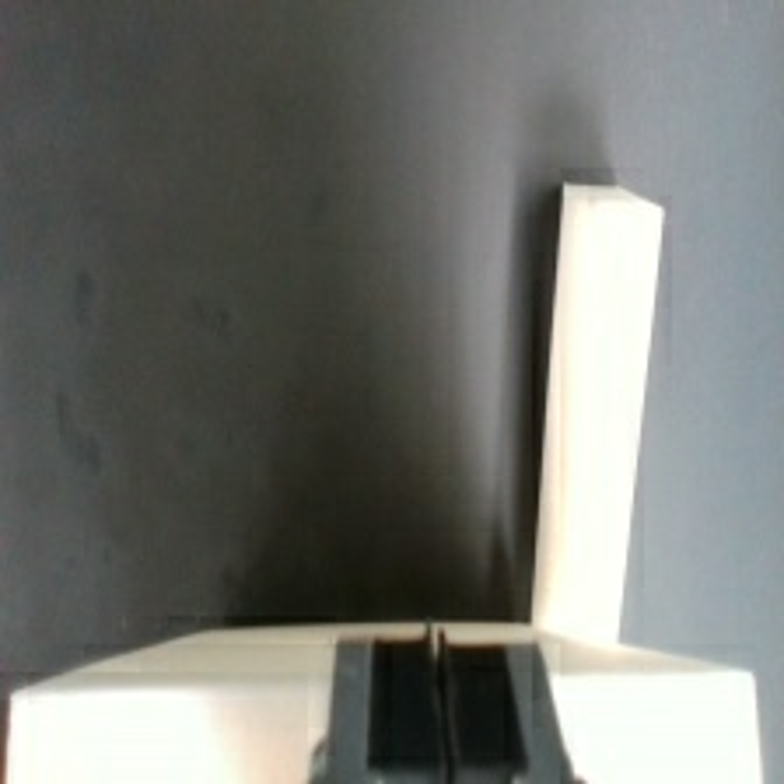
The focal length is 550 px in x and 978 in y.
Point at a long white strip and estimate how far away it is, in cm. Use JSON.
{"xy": [610, 239], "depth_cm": 17.0}
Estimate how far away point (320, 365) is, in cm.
20.0
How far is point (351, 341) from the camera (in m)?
0.199
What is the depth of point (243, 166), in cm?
18.6
